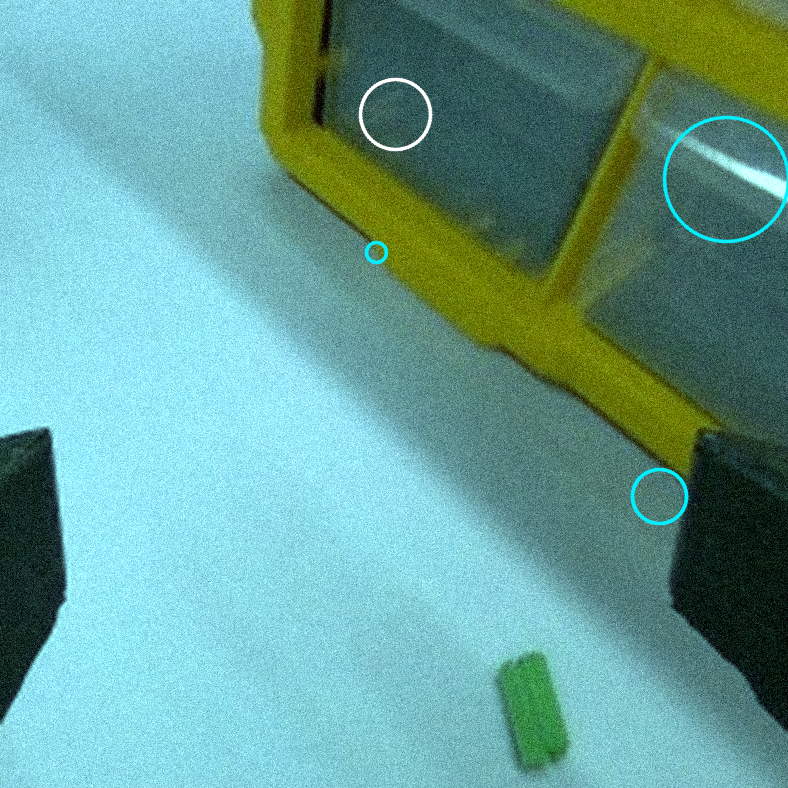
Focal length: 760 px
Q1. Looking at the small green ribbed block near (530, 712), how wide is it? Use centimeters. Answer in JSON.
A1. {"result_cm": 1.4}

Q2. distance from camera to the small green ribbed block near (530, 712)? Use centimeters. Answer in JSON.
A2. {"result_cm": 18.8}

